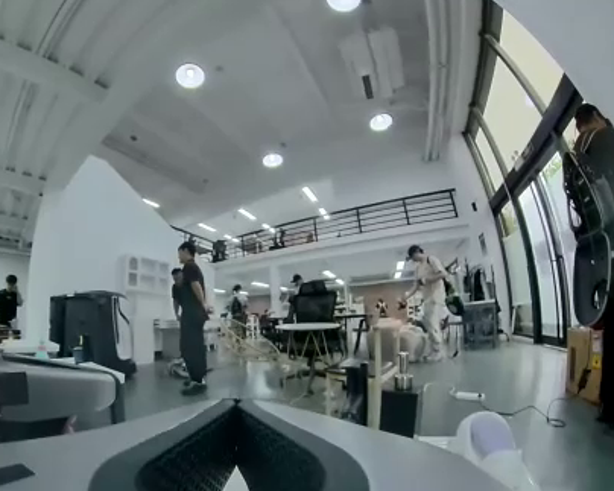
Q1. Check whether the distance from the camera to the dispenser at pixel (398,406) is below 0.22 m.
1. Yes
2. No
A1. 2

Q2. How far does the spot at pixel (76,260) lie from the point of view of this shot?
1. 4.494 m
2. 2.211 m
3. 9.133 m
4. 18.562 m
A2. 2

